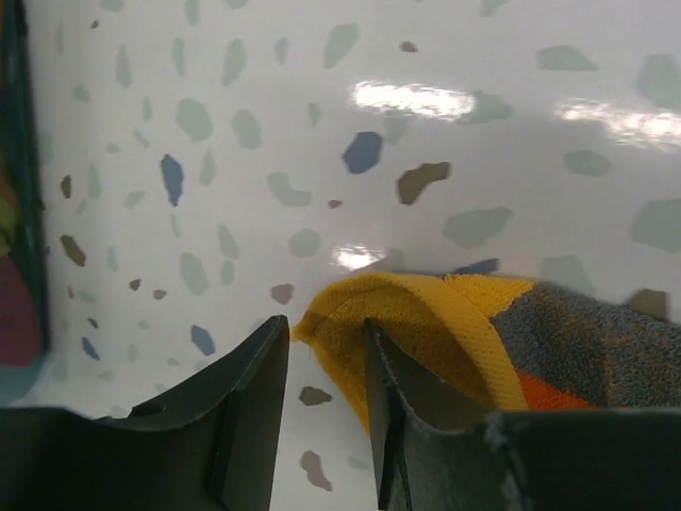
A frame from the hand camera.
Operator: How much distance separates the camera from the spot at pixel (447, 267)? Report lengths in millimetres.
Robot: 136 millimetres
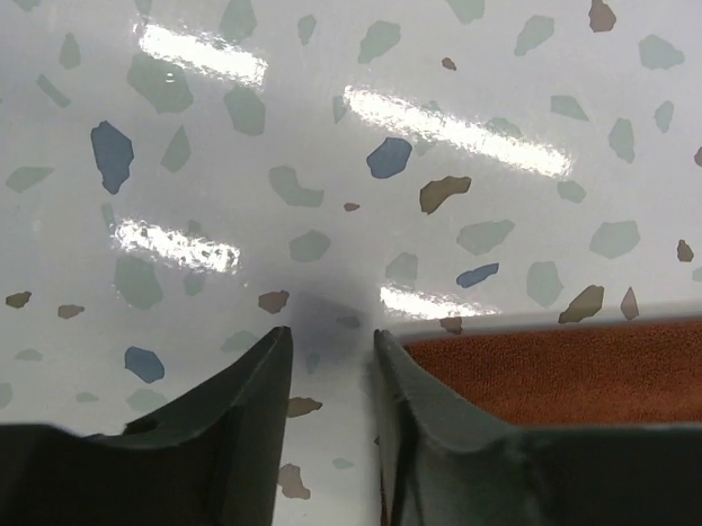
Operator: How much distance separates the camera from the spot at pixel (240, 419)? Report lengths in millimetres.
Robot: 77 millimetres
